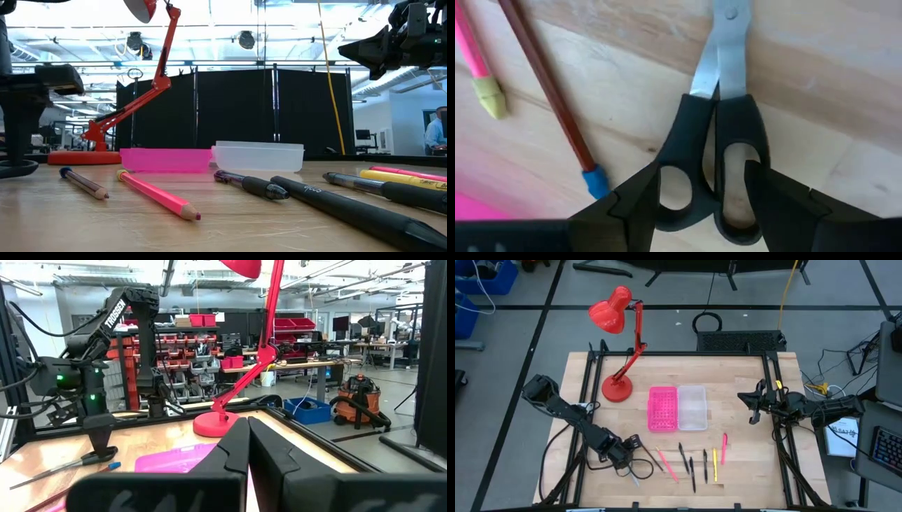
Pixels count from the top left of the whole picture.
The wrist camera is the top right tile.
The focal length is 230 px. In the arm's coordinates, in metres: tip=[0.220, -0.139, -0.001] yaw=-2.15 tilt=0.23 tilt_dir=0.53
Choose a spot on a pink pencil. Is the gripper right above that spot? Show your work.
Pink pencil: pixel (475, 63)
Going straight down, the gripper lands at: (701, 168)
Error right in the picture ≈ -0.131 m
Error up in the picture ≈ 0.051 m
Picture right, in the arm's axes = (cos(yaw), sin(yaw)) = (cos(-2.15), sin(-2.15)) = (-0.547, -0.837)
Picture up, in the arm's axes = (-sin(yaw), cos(yaw)) = (0.837, -0.547)
Move = error right · picture right + error up · picture up = -0.131 · (-0.547, -0.837) + 0.051 · (0.837, -0.547) = (0.114, 0.082) m
Target = tip + move = (0.220, -0.139) + (0.114, 0.082) = (0.334, -0.057) m
Length of the move = √(0.114² + 0.082²) = 0.140 m
Lined up (within 0.02 m)? 0.140 ≥ 0.02, so no
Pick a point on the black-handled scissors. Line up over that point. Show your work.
Black-handled scissors: pixel (717, 140)
Going straight down, the gripper lands at: (701, 168)
Error right in the picture ≈ 0.007 m
Error up in the picture ≈ 0.014 m
Picture right, in the arm's axes = (cos(yaw), sin(yaw)) = (cos(-2.15), sin(-2.15)) = (-0.547, -0.837)
Picture up, in the arm's axes = (-sin(yaw), cos(yaw)) = (0.837, -0.547)
Move = error right · picture right + error up · picture up = 0.007 · (-0.547, -0.837) + 0.014 · (0.837, -0.547) = (0.008, -0.014) m
Target = tip + move = (0.220, -0.139) + (0.008, -0.014) = (0.228, -0.153) m
Length of the move = √(0.008² + (-0.014)²) = 0.016 m
Lined up before moving (within 0.02 m)? 0.016 < 0.02, so yes
